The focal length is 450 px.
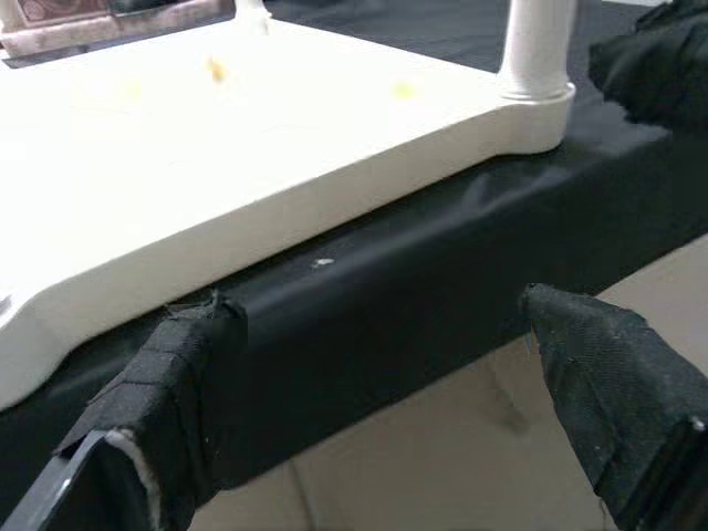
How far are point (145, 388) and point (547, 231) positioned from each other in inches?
9.16

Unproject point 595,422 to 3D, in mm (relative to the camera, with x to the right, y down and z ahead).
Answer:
(40, 26, 75)

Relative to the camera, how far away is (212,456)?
8.1cm

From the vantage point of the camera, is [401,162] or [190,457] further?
[401,162]

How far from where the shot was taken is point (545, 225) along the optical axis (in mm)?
247

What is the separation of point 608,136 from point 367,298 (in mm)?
186

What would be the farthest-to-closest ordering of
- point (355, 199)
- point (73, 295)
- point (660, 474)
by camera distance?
point (355, 199) → point (73, 295) → point (660, 474)

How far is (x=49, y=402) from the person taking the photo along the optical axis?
0.602 feet

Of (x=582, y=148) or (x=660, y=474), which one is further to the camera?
(x=582, y=148)

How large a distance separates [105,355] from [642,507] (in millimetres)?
197

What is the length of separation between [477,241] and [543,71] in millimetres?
110

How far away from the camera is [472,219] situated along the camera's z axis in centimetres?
22.8

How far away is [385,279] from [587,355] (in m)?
0.138

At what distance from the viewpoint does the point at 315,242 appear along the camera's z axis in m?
0.229

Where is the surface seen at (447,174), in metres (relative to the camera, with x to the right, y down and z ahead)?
(0.051, -0.053, 0.256)

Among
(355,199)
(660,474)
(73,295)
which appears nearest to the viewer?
(660,474)

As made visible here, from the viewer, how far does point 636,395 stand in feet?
0.219

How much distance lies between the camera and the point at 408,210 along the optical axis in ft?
0.783

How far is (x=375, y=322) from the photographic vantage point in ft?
0.726

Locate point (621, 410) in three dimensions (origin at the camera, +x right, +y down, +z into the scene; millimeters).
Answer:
(41, 22, 69)

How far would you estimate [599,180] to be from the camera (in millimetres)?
252

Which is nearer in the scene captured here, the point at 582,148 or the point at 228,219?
the point at 228,219

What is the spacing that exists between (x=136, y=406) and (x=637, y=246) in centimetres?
32.8
